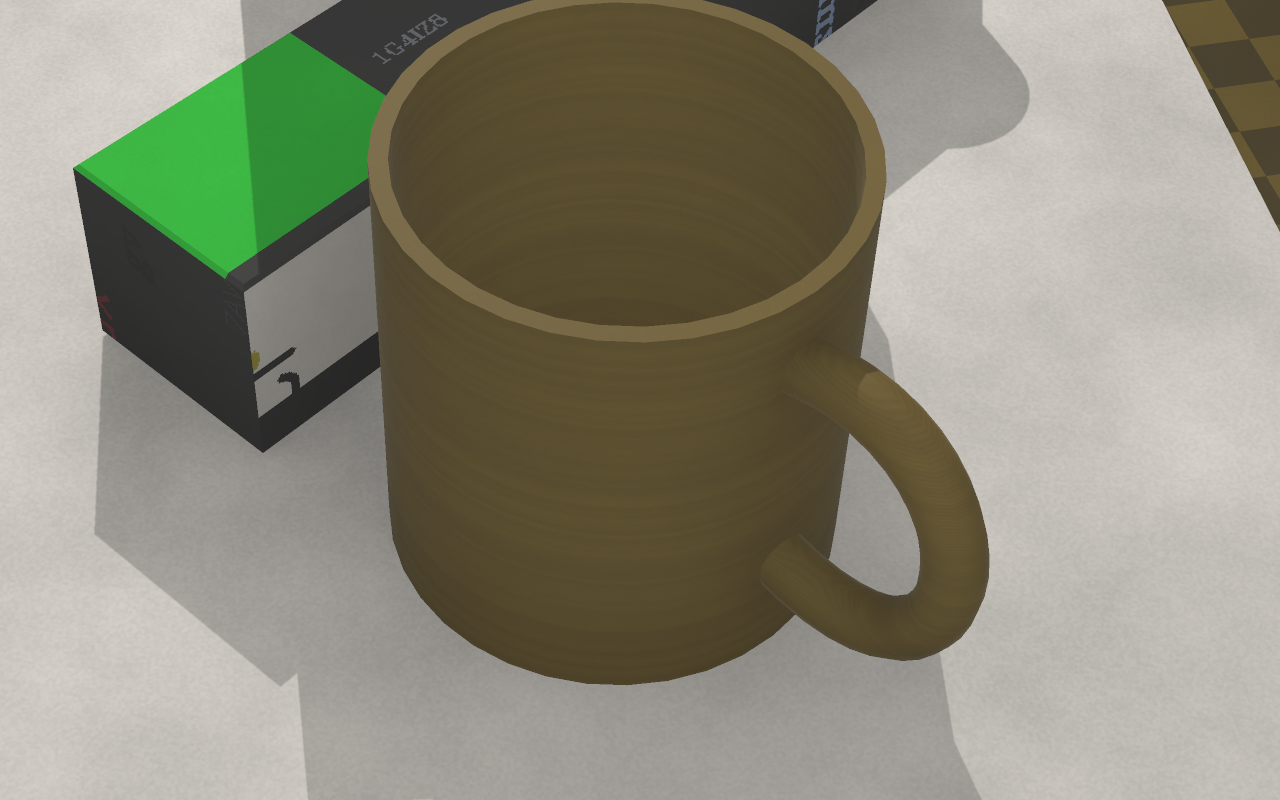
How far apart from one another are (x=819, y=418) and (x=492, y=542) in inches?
2.12

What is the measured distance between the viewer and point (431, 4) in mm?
449

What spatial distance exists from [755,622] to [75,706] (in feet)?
0.358

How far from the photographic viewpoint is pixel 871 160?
36.7cm

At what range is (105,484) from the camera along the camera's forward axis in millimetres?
424

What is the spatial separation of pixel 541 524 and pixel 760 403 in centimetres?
4.0

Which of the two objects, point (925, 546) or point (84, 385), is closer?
point (925, 546)

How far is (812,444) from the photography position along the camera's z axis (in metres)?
0.377

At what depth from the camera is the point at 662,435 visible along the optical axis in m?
0.355

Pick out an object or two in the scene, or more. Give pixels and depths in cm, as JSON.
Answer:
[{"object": "mug", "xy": [647, 435], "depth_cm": 35.5}]

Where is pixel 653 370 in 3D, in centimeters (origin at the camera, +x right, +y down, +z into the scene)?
(0.2, -0.4, 34.5)

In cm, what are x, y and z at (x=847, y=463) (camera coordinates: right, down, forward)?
(3.6, 1.1, 43.3)

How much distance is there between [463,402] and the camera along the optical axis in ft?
1.184

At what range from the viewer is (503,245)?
0.420 m

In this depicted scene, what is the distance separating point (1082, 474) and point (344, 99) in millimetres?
144

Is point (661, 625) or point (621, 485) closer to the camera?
point (621, 485)

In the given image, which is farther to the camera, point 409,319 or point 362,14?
point 362,14

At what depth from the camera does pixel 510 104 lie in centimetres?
39.8
